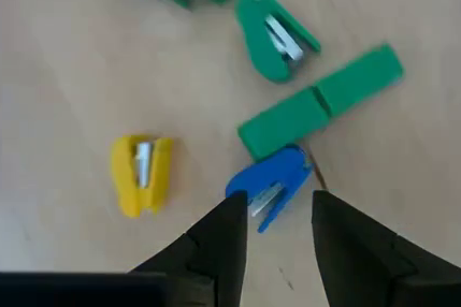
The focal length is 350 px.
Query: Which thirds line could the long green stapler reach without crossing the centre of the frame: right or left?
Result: right
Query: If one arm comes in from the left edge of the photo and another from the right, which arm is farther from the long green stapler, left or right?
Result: left
